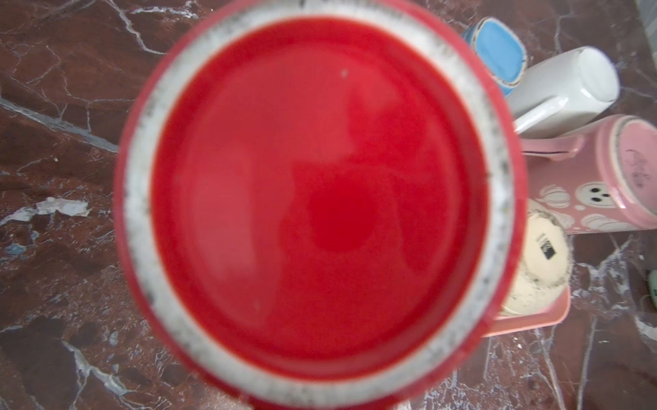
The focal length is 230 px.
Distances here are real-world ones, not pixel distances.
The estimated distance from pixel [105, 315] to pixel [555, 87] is 410 millimeters.
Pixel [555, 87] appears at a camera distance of 206 millimeters.
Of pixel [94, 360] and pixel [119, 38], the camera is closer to pixel [94, 360].
